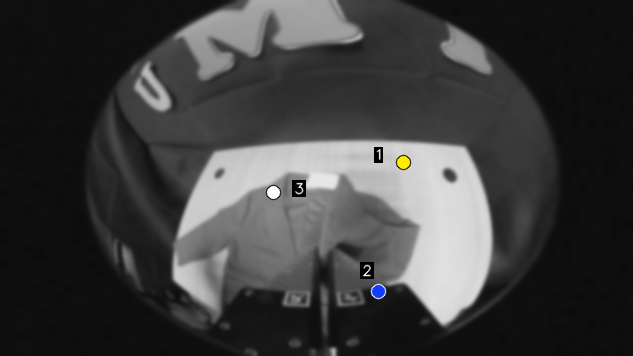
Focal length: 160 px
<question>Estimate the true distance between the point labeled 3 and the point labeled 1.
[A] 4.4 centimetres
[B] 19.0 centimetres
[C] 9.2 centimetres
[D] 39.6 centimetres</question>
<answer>D</answer>
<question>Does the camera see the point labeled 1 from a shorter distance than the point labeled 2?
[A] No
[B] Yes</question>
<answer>A</answer>
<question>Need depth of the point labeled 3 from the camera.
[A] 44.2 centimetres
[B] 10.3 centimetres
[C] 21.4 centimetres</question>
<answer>A</answer>
